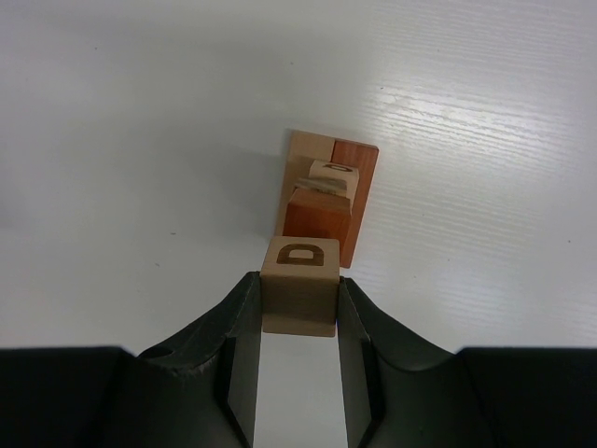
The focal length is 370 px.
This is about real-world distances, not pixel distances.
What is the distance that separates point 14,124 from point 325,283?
0.961ft

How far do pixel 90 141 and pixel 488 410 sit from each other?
12.36 inches

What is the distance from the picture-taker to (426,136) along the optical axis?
24.9cm

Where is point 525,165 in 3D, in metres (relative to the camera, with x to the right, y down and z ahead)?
(0.150, -0.043, 0.247)

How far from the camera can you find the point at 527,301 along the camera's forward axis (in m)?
0.279

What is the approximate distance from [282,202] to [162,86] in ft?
0.383

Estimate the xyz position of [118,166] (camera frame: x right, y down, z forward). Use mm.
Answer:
(-144, -48, 280)

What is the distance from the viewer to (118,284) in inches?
12.44

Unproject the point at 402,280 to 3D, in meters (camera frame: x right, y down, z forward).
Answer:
(0.076, 0.040, 0.285)

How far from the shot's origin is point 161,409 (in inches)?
1.19

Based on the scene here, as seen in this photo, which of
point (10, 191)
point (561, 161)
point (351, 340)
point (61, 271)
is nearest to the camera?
point (351, 340)

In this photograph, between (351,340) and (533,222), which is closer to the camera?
(351,340)

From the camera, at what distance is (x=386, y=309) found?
295 mm

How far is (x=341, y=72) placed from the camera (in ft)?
0.791

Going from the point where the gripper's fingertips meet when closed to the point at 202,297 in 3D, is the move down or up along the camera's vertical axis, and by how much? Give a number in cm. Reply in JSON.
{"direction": "down", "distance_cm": 3.7}

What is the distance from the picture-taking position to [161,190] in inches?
11.14

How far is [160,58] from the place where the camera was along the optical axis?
251 millimetres

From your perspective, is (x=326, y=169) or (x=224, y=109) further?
(x=224, y=109)

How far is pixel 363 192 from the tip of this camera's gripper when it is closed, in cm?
12.2

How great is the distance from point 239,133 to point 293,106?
1.70 inches

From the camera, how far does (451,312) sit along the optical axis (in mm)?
290

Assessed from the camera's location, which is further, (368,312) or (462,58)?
(462,58)

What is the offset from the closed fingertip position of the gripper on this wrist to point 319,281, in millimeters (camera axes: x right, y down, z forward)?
(8, -2, -14)

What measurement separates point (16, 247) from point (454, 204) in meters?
0.364

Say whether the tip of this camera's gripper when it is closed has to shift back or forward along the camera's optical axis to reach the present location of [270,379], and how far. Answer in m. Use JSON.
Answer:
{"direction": "back", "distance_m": 0.066}

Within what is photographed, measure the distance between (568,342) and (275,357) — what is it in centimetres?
29.3

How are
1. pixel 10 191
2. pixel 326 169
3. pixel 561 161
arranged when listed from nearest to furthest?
1. pixel 326 169
2. pixel 561 161
3. pixel 10 191
